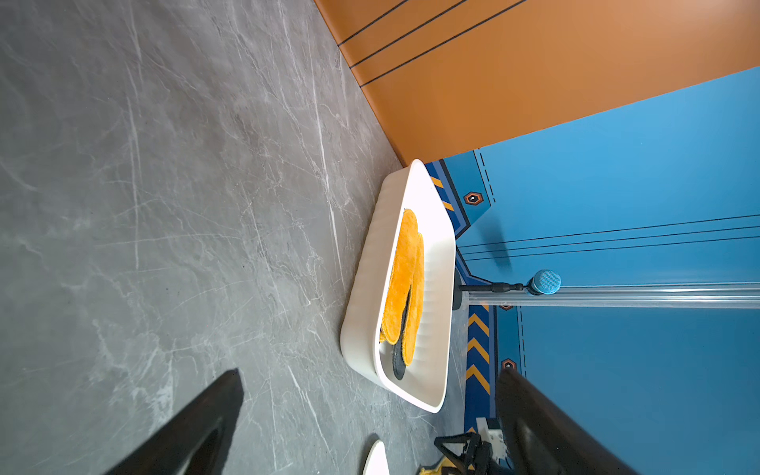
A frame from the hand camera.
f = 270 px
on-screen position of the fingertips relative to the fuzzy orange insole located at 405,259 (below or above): Below
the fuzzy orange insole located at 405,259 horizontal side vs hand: Right
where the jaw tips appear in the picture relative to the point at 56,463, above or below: Above
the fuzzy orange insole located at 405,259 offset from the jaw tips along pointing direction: 31.1cm
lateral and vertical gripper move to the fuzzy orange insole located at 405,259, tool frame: Right by 5.5cm / down by 14.6cm
